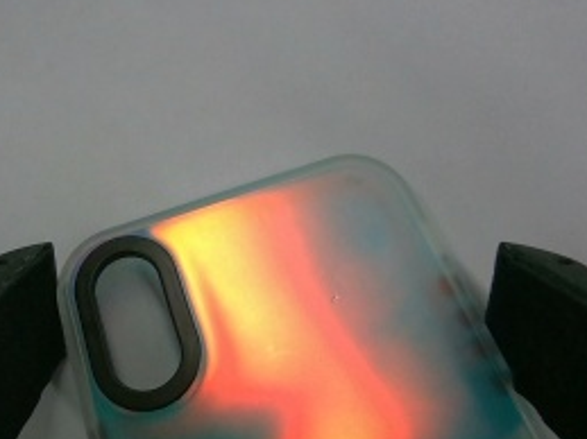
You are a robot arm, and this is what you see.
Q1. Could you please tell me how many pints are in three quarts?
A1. Six pints.

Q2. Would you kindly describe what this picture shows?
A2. A translucent phone case with a glowing yellow, orange, pink and teal pattern and a dark-rimmed camera opening lies on a plain grey surface, with a dark gripper finger at each side.

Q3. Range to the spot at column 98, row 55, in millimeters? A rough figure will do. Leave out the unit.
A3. 122

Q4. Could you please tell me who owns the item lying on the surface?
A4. I'm sorry, but the photo can't show who owns it.

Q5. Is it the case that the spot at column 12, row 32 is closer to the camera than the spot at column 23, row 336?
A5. no

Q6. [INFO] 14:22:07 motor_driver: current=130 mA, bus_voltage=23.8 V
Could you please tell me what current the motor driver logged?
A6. The motor driver logged a current of 130 mA.

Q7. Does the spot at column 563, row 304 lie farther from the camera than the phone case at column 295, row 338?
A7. no

